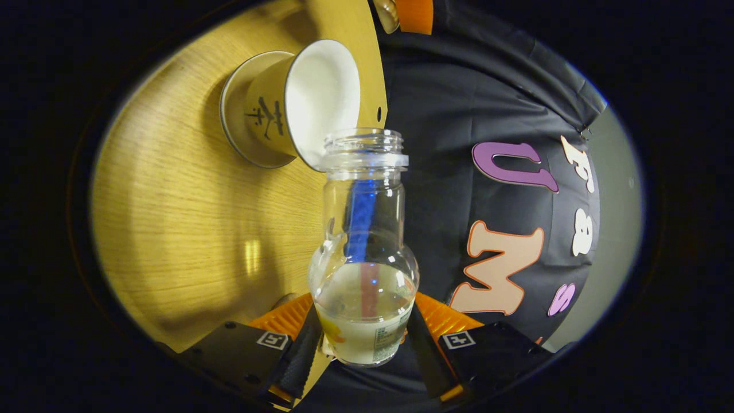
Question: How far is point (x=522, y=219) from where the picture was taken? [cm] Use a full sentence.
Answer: The camera is separated from point (x=522, y=219) by 45.9 cm.

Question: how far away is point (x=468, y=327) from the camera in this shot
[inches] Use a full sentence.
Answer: Point (x=468, y=327) appears at a camera distance of 2.9 in.

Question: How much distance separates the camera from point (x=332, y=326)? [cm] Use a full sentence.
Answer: Point (x=332, y=326) appears at a camera distance of 8.6 cm.

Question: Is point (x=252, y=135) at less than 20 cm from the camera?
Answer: yes

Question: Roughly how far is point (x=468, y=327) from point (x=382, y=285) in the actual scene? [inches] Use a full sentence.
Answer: Point (x=382, y=285) lies at a distance from point (x=468, y=327) of about 2.5 in.

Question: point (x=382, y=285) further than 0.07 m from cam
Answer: yes

